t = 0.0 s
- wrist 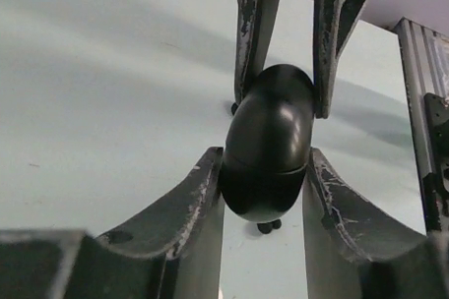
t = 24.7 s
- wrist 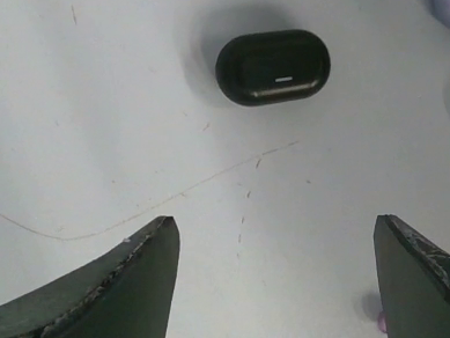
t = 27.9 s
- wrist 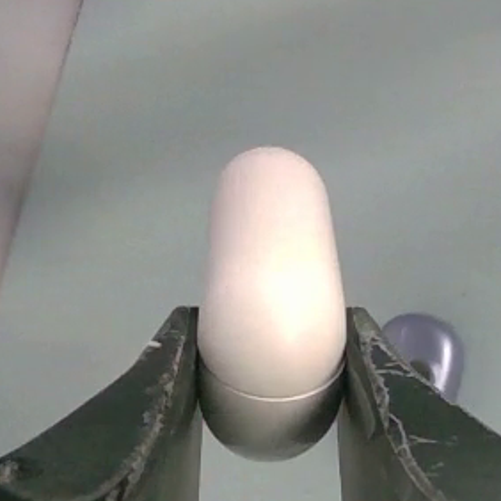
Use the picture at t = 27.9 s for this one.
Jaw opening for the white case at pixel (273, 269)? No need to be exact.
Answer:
Looks like 1 inch.
